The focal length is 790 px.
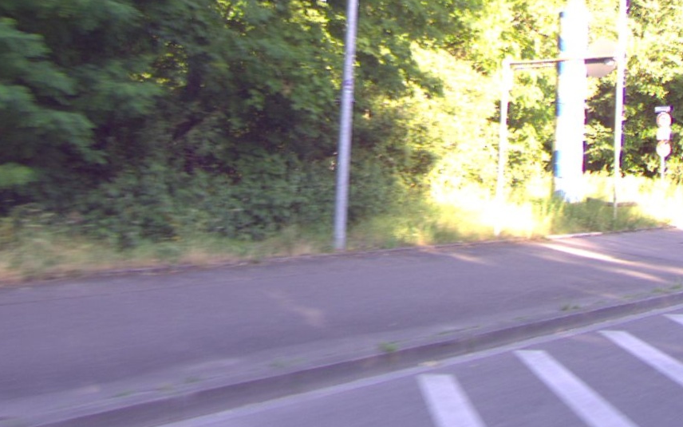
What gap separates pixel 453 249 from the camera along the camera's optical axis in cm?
1203

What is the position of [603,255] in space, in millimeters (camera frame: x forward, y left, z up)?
(12507, -3892, -582)

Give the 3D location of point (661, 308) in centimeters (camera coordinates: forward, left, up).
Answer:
(923, -347, -99)

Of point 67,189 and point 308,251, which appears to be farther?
point 67,189

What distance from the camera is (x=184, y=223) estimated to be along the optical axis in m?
10.4

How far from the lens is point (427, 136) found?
16.0 meters

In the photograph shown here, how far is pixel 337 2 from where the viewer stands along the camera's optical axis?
13370 millimetres

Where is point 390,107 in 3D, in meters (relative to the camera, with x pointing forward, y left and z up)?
(17.37, -1.03, 2.23)

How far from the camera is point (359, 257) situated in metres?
10.5

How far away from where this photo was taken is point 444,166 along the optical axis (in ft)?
55.1

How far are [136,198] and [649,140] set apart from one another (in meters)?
29.4

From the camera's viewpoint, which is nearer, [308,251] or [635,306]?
[635,306]

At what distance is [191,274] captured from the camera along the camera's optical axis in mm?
8596

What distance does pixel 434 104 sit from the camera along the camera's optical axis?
1732 centimetres

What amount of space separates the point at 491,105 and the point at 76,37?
10.5 meters

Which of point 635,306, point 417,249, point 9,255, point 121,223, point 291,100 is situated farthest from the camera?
point 291,100

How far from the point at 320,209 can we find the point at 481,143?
6028 millimetres

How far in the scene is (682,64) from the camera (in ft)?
105

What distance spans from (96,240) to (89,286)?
259cm

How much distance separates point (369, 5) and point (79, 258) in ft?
27.9

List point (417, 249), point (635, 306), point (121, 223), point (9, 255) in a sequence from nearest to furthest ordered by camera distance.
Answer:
point (9, 255) < point (635, 306) < point (121, 223) < point (417, 249)

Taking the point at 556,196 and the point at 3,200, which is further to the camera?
the point at 556,196

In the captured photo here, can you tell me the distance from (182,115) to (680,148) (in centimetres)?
2643
